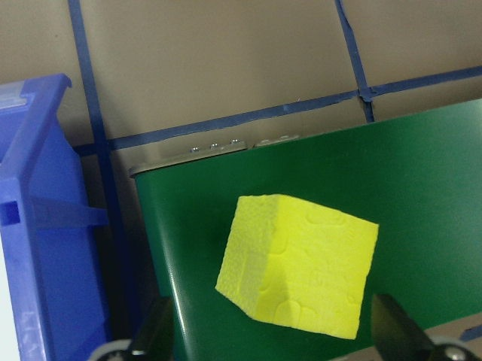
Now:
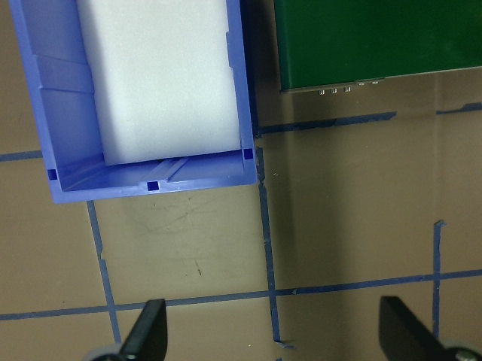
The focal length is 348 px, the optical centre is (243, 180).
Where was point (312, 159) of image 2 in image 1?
out of view
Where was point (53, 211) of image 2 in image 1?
out of view
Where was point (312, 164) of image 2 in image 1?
out of view
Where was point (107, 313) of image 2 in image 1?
out of view
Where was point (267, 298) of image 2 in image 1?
out of view
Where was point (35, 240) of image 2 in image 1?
out of view
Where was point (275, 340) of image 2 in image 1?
out of view
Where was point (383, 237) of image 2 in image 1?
out of view
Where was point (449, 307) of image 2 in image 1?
out of view
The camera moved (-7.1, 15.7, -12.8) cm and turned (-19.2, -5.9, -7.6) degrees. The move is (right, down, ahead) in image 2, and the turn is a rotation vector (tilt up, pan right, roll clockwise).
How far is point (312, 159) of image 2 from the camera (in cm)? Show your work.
Same point in image 1: out of view, so can't triangulate
Estimated depth ≈ 47.0 cm
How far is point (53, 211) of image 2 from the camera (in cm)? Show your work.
Same point in image 1: out of view, so can't triangulate
Estimated depth ≈ 49.3 cm
